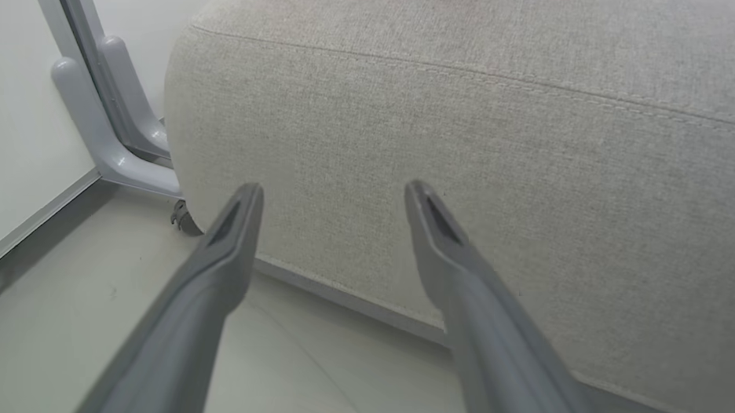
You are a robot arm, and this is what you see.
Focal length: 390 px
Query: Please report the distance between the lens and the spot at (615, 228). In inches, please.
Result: 9
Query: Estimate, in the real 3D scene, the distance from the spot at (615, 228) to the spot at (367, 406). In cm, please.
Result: 30
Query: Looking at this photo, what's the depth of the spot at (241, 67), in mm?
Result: 269
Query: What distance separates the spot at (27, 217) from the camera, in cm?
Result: 46
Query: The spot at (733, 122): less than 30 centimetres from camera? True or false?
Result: True.
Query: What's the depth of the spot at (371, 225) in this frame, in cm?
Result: 29
